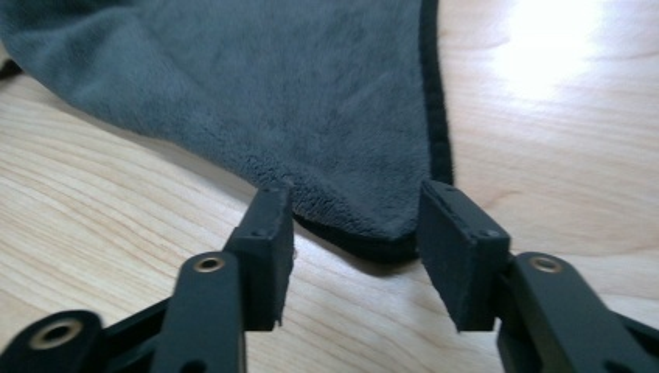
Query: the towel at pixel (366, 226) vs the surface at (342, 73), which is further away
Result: surface at (342, 73)
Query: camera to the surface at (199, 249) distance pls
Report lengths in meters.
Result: 0.150
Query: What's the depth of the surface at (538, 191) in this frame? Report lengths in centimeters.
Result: 13.5
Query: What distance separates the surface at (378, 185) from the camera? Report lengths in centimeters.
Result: 13.7
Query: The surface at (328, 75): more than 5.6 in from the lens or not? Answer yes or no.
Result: Yes.
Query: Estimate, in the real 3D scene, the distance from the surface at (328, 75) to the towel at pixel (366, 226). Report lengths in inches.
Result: 3.9
